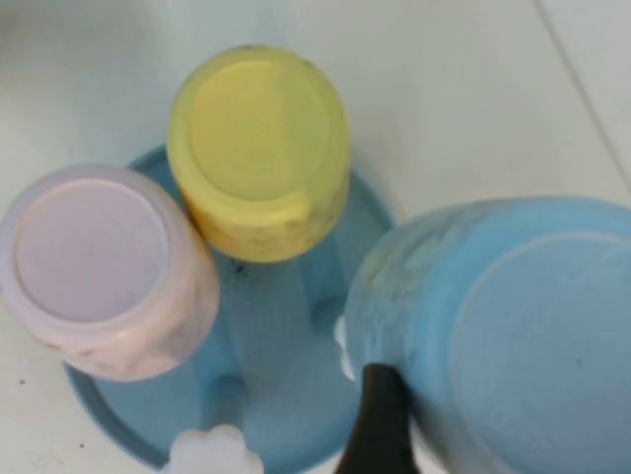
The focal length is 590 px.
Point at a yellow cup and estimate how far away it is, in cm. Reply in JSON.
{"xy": [257, 143], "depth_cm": 19.3}
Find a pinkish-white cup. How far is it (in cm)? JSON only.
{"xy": [108, 274], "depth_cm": 18.5}
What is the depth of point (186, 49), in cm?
34.4
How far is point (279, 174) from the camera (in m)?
0.193
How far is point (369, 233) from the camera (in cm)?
34.2
